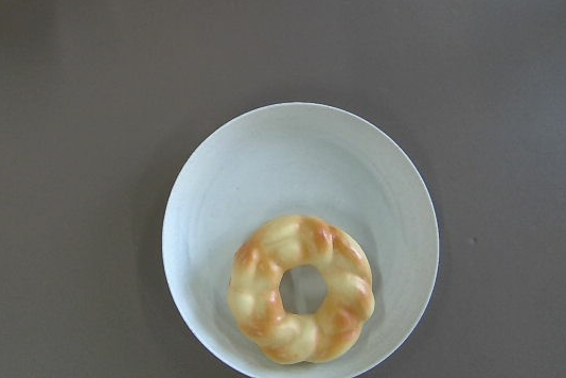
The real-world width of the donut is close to 10.1 cm.
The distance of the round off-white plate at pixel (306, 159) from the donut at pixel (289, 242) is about 6.9 cm.
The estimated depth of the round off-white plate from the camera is 38.8 cm.
